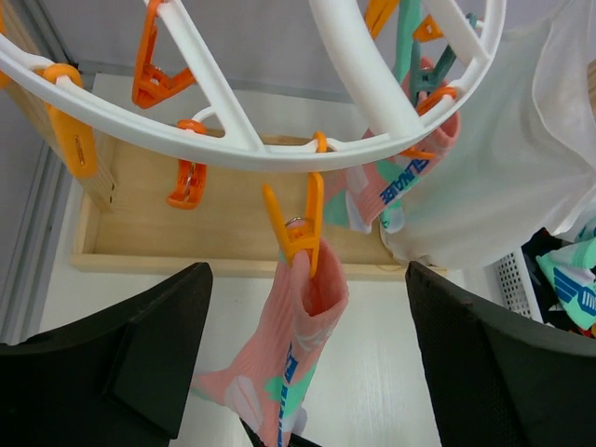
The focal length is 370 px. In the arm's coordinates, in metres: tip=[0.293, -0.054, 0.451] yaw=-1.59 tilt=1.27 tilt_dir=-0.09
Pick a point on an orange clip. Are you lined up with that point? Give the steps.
Orange clip: at (301, 228)
Where the gripper would land if lowered vertically: (298, 279)
Gap right in the picture ≈ 0.000 m
Gap up in the picture ≈ 0.022 m
Picture right, in the arm's axes = (cos(yaw), sin(yaw)) = (cos(-1.59), sin(-1.59)) = (-0.019, -1.000)
Picture up, in the arm's axes = (-sin(yaw), cos(yaw)) = (1.000, -0.019)
Move = gap right × picture right + gap up × picture up = 0.000 × (-0.019, -1.000) + 0.022 × (1.000, -0.019) = (0.022, 0.000) m
New position = tip + move = (0.293, -0.054) + (0.022, 0.000) = (0.315, -0.054) m
Length of the move = √(0.022² + 0.000²) = 0.022 m
Lined up (within 0.02 m)? 0.022 ≥ 0.02, so no
